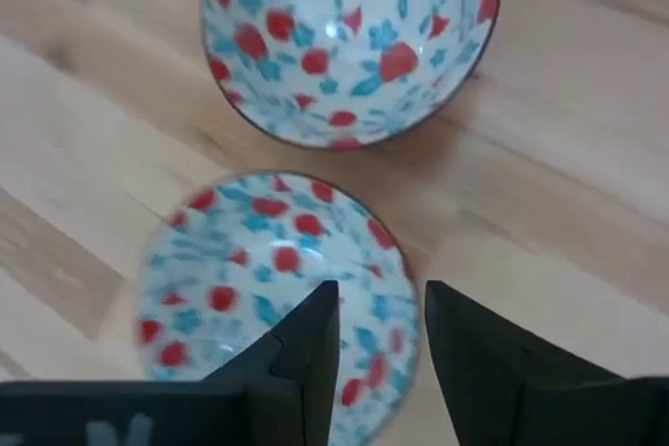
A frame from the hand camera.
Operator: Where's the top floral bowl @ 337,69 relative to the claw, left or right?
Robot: left
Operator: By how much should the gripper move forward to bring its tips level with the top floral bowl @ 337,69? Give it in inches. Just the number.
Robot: 4.8
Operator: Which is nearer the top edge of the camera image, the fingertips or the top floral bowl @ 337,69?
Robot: the top floral bowl @ 337,69
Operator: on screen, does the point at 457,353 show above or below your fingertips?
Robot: below
